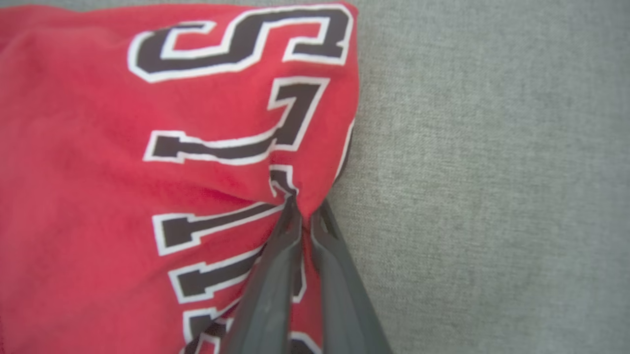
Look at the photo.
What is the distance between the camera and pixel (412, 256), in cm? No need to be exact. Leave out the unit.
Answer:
10
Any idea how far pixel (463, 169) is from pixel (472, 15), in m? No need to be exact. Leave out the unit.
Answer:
0.07
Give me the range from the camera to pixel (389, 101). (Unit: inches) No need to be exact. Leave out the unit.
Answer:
4
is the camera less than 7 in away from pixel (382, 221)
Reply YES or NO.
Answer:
YES
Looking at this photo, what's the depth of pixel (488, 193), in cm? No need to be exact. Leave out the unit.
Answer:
10
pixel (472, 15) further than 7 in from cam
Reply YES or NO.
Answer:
NO
